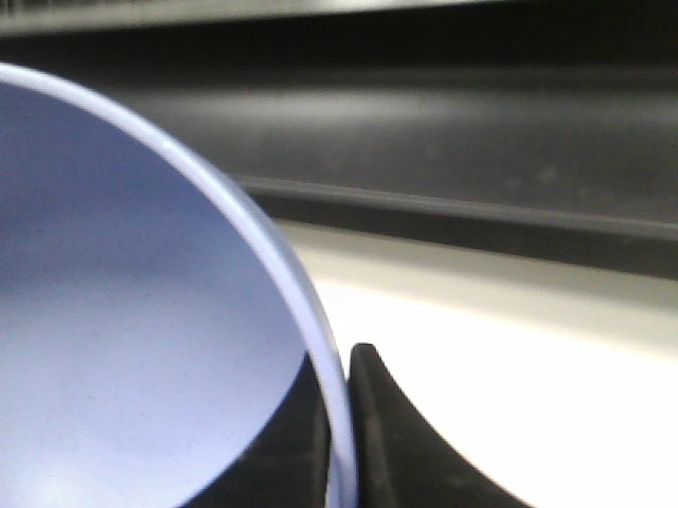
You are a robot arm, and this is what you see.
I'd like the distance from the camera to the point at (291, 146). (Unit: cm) 34.3 cm
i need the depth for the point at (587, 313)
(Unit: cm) 32.7 cm
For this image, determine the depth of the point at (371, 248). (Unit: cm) 38.5 cm
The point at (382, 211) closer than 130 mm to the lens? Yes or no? no
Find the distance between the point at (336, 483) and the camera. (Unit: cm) 9.0 cm
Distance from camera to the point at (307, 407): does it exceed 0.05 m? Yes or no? yes
